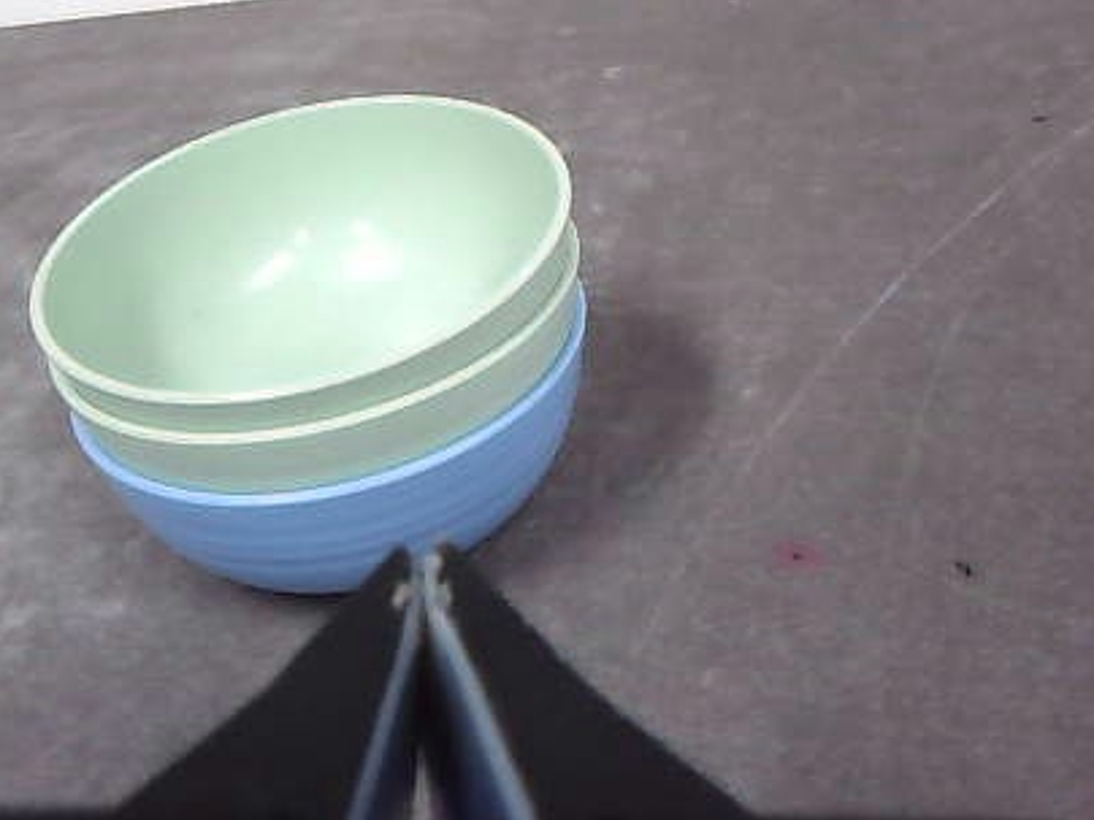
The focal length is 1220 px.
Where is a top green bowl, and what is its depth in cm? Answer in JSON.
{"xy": [315, 258], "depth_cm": 37.3}
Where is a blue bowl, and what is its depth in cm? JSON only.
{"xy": [310, 542], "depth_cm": 27.4}
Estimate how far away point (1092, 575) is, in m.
0.277
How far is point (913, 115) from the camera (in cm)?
48.3
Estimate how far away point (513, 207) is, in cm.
32.4
